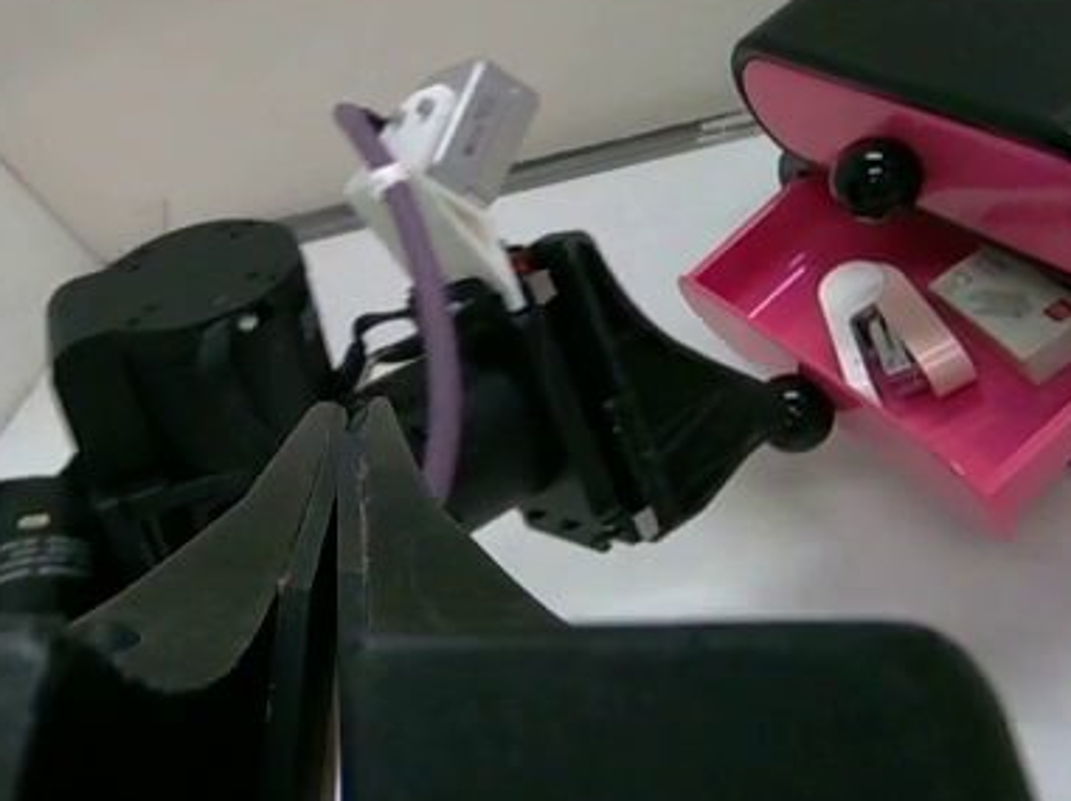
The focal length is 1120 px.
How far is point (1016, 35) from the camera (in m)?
0.349
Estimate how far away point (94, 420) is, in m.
0.281
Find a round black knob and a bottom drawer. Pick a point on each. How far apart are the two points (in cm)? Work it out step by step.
Round black knob: pixel (878, 175), depth ≈ 36.4 cm
Bottom drawer: pixel (990, 442), depth ≈ 36.5 cm
Offset in the image plane ≈ 9.6 cm
Depth offset = 36.5 - 36.4 = 0.1 cm
Total distance = √(offset in the image plane² + depth offset²) = √(9.6² + 0.1²) = 9.6 cm
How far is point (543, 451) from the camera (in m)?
0.331
